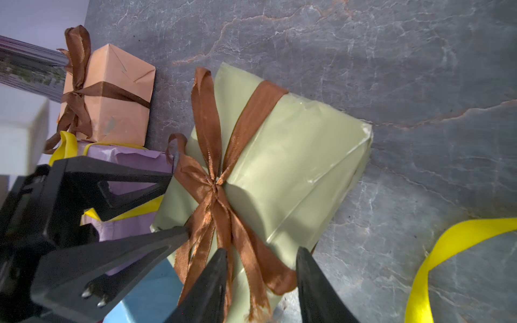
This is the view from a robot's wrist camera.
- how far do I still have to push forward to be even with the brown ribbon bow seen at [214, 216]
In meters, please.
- approximately 0.032 meters
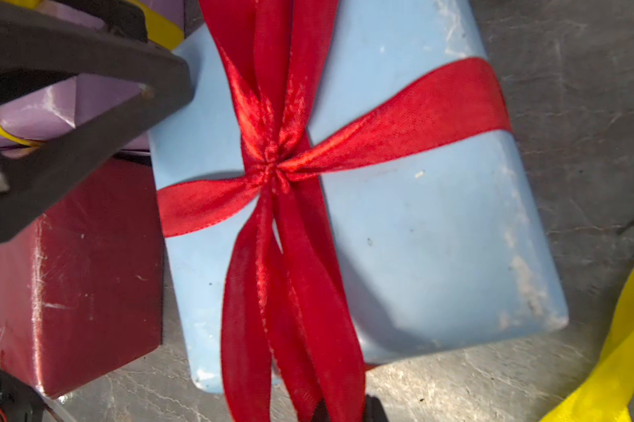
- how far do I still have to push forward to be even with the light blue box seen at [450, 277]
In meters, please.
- approximately 0.007 meters
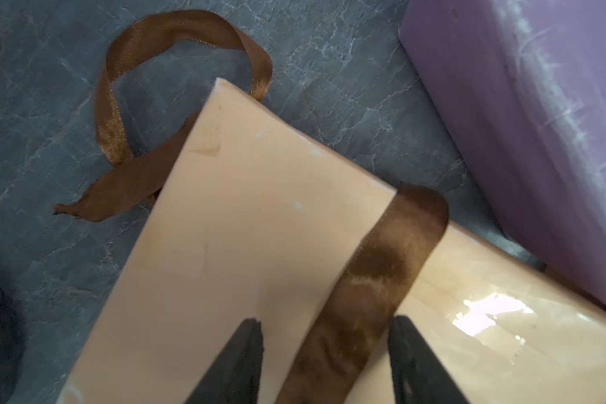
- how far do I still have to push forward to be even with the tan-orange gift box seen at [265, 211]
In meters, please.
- approximately 0.022 meters
